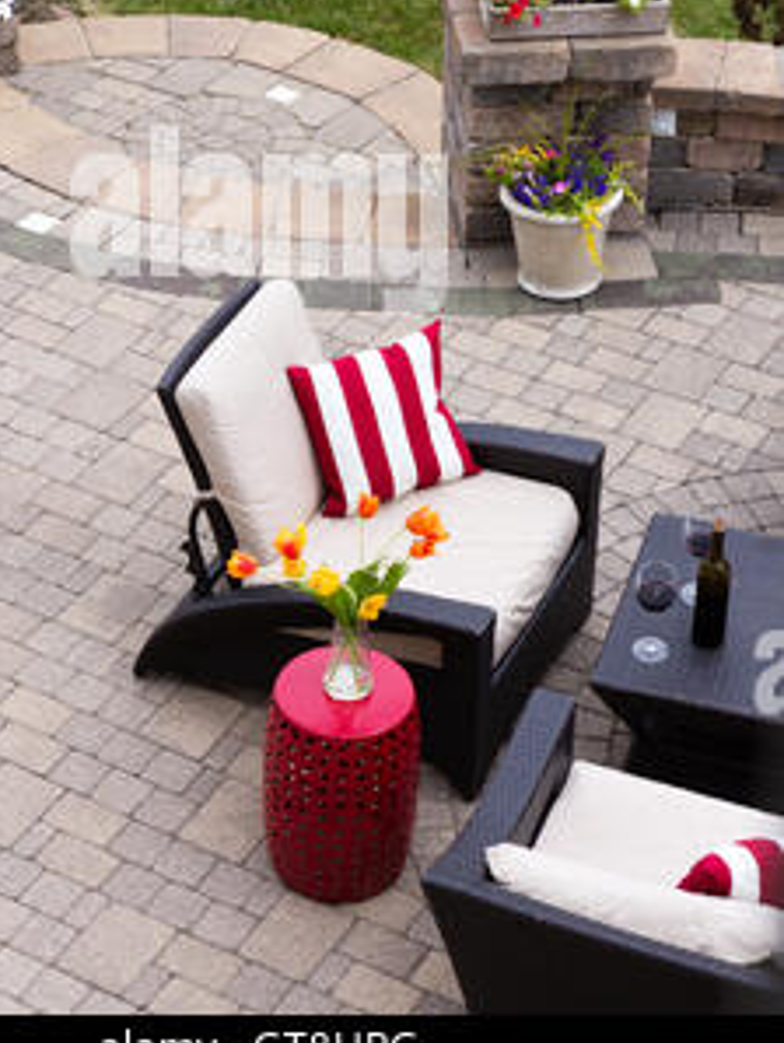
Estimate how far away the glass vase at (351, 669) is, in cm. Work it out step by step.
Endpoints: (346, 627), (346, 704)
Actual size ≈ 23.3 cm
Size in pixels = 704 - 627 = 77 px
Focal length ≈ 2330 px
Depth = focal length · actual size / size in pixels = 2330 · 23.3 / 77 = 705.1 cm
